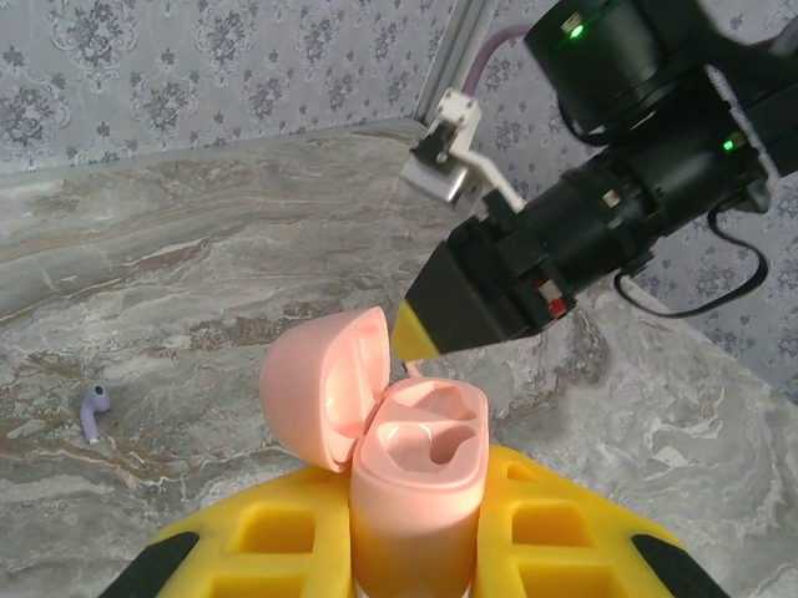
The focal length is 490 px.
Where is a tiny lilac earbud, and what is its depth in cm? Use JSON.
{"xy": [95, 399], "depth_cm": 26.9}
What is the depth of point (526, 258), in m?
0.224
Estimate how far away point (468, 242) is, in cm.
24.7
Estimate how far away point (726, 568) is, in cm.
35.3
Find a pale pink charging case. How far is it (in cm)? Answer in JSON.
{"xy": [412, 436], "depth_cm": 8.2}
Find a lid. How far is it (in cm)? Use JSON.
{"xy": [326, 373], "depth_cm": 7.0}
